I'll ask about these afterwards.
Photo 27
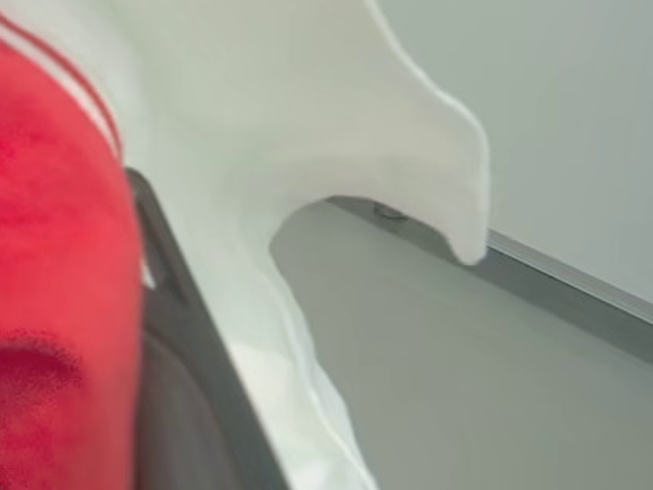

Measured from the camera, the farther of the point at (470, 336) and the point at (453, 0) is the point at (470, 336).
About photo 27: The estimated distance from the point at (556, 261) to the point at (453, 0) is 254 mm.
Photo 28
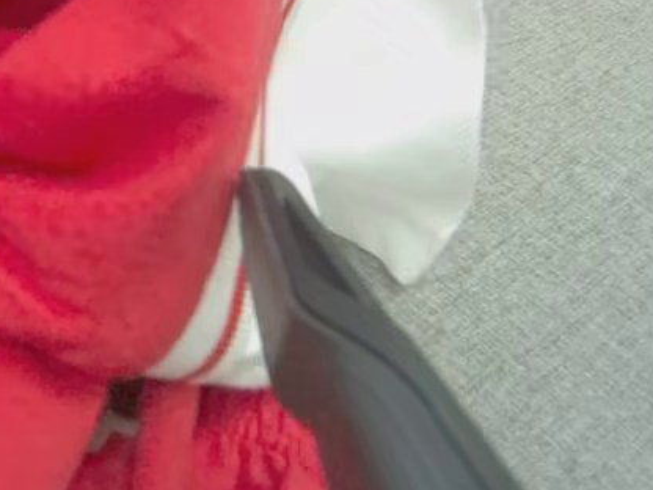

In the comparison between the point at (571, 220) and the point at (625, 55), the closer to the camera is the point at (571, 220).
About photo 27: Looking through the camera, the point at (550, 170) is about 757 mm away.
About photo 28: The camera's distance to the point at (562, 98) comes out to 279 mm.
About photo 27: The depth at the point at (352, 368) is 807 mm.
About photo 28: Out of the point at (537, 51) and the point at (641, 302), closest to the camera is the point at (641, 302).
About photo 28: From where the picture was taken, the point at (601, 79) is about 291 mm away.
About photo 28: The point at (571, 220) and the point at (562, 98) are 54 mm apart.
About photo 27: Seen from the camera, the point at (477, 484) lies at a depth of 744 mm.
